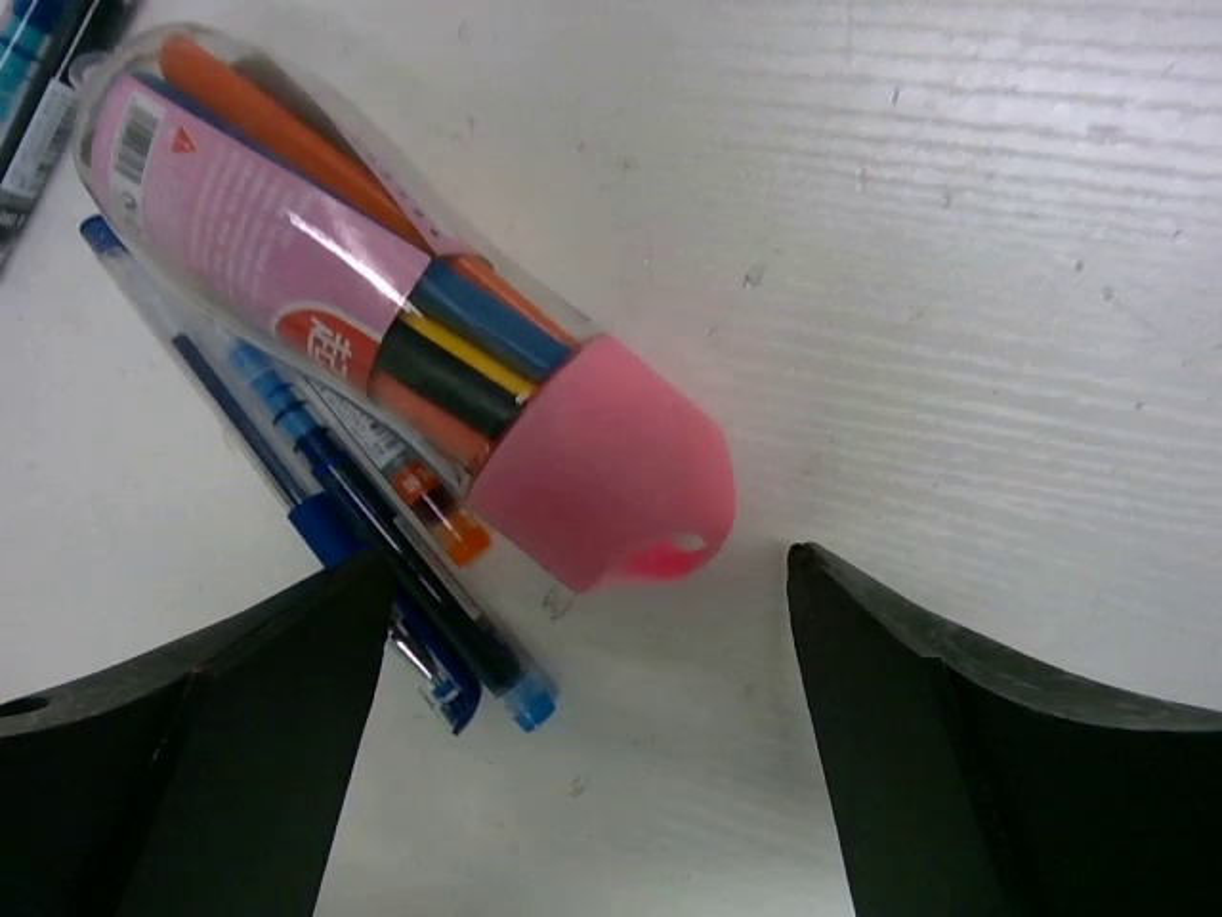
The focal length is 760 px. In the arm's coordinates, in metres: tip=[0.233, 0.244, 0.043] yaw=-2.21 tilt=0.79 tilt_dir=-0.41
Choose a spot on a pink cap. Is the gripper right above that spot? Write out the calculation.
Pink cap: pixel (602, 488)
Spot straight below the gripper: (588, 561)
Offset right in the image ≈ 0.009 m
Offset up in the image ≈ 0.018 m
Image right, in the arm's axes = (cos(yaw), sin(yaw)) = (cos(-2.21), sin(-2.21)) = (-0.597, -0.803)
Image up, in the arm's axes = (-sin(yaw), cos(yaw)) = (0.803, -0.597)
Move = offset right * image right + offset up * image up = 0.009 * (-0.597, -0.803) + 0.018 * (0.803, -0.597) = (0.009, -0.018) m
New position = tip + move = (0.233, 0.244) + (0.009, -0.018) = (0.242, 0.226) m
Length of the move = sqrt(0.009^2 + (-0.018)^2) = 0.02012 m
Lined up (within 0.02 m)? 0.02012 >= 0.02, so no
